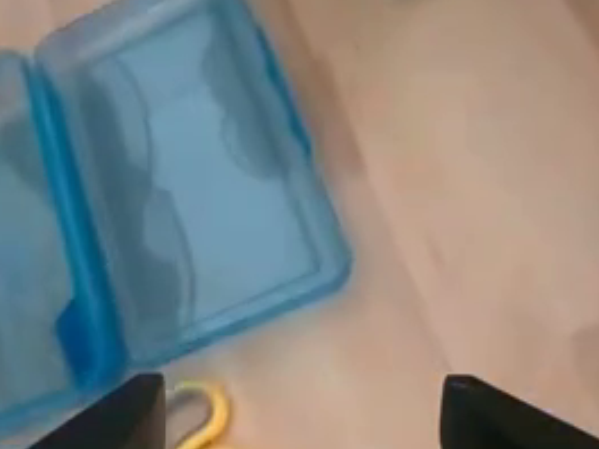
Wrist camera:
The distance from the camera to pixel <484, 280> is 0.316 metres.
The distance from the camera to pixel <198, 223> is 0.374 metres.
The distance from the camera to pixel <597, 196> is 0.312 metres.
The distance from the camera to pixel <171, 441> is 0.341 metres.
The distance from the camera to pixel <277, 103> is 0.380 metres.
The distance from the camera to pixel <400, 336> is 0.321 metres.
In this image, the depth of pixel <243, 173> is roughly 0.374 metres.
